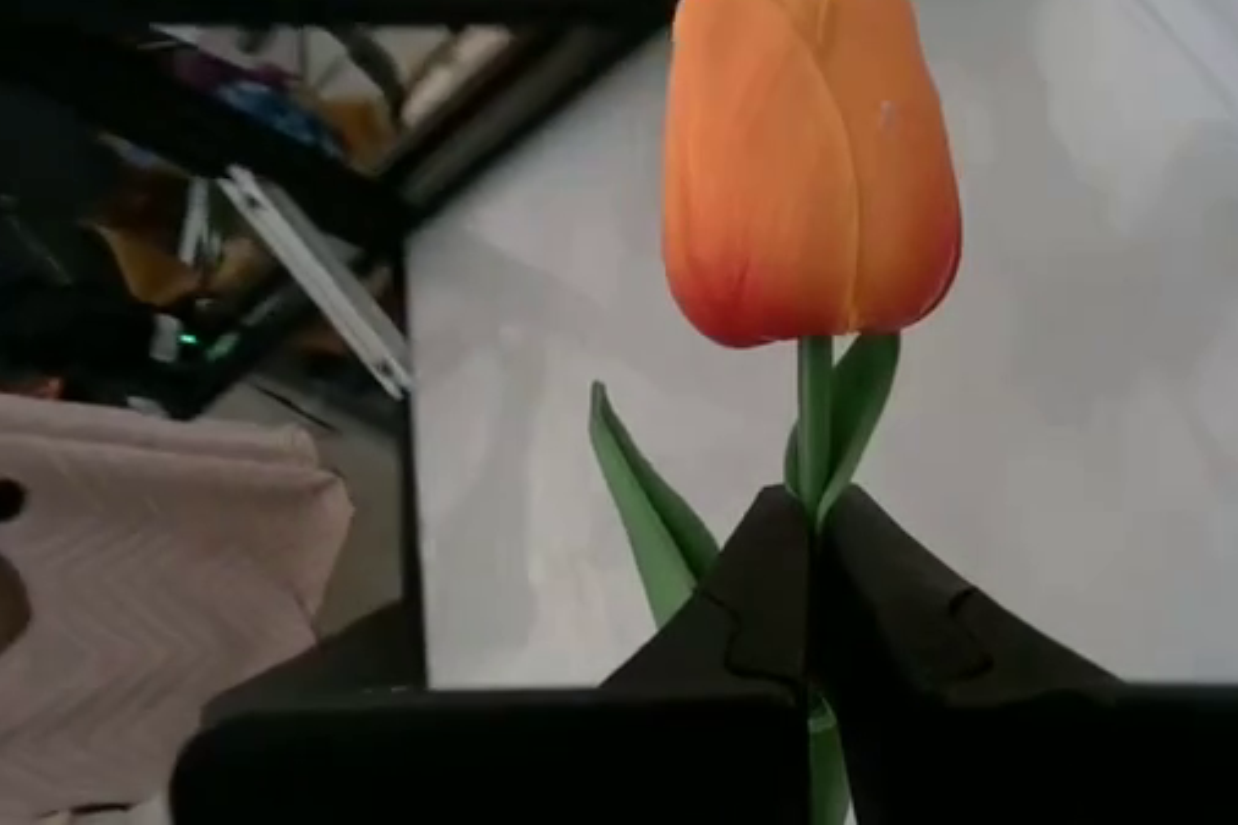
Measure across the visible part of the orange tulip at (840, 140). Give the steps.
Real size ≈ 3.4 cm
Endpoints: (664, 158), (946, 130)
Size in the image = √((946 − 664)² + (158 − 130)²) = 283 px
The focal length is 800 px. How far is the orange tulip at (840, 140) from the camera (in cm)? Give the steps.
Depth = focal length × real size ÷ size in the image = 800 × 3.4 ÷ 283 = 9.6 cm
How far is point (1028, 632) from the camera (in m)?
0.066
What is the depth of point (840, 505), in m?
0.097
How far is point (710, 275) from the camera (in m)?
0.092
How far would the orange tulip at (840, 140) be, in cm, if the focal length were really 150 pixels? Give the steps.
Depth = focal length × real size ÷ size in the image = 150 × 3.4 ÷ 283 = 1.8 cm
